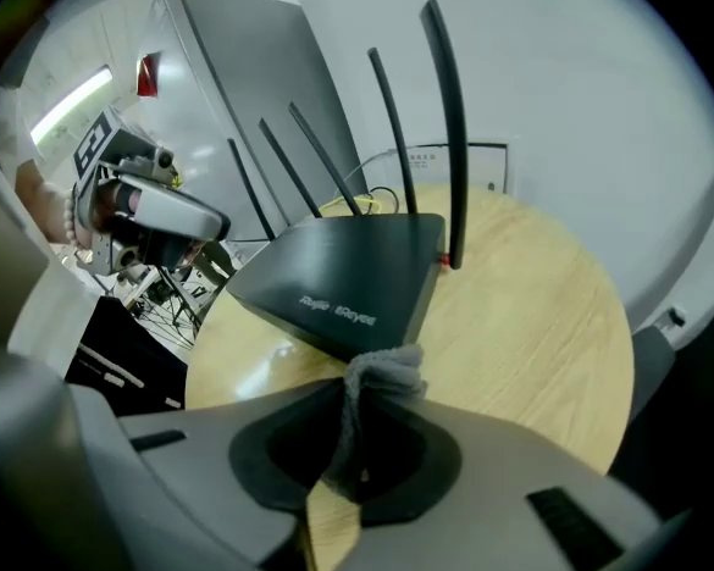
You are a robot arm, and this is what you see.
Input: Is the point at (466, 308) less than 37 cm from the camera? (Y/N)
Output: Y
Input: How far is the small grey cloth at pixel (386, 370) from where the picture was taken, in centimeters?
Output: around 10.3 cm
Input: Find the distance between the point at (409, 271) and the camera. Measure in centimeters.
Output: around 14.1 cm
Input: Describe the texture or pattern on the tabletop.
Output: The tabletop has a light wood-grain pattern.
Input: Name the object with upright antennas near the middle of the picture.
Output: A black Wi-Fi router.
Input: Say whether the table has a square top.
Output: No, it's round.
